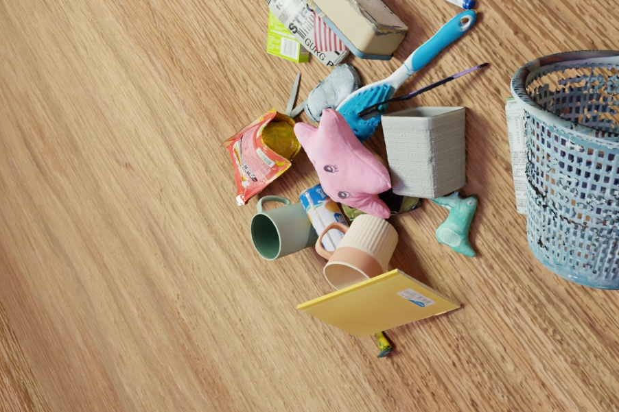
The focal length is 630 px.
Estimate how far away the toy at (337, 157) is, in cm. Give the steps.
Edge pixels: (304, 122), (386, 219)
True size across the view ≈ 18.2 cm
Size in pixels = √((386 - 304)² + (219 - 122)²) = 127 px
Distance = focal length × true size / size in pixels = 630 × 18.2 / 127 = 90.3 cm
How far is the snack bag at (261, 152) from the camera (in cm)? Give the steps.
Edge pixels: (275, 110), (238, 205)
True size across the view ≈ 18.4 cm
Size in pixels = √((275 - 238)² + (205 - 110)²) = 102 px
Distance = focal length × true size / size in pixels = 630 × 18.4 / 102 = 113.6 cm
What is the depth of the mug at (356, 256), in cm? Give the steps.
Edge pixels: (323, 268), (398, 238)
True size across the view ≈ 12.3 cm
Size in pixels = √((398 - 323)² + (268 - 238)²) = 81 px
Distance = focal length × true size / size in pixels = 630 × 12.3 / 81 = 95.7 cm
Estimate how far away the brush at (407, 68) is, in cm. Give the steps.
Edge pixels: (352, 130), (473, 10)
True size across the view ≈ 24.4 cm
Size in pixels = √((473 - 352)² + (130 - 10)²) = 170 px
Distance = focal length × true size / size in pixels = 630 × 24.4 / 170 = 90.4 cm
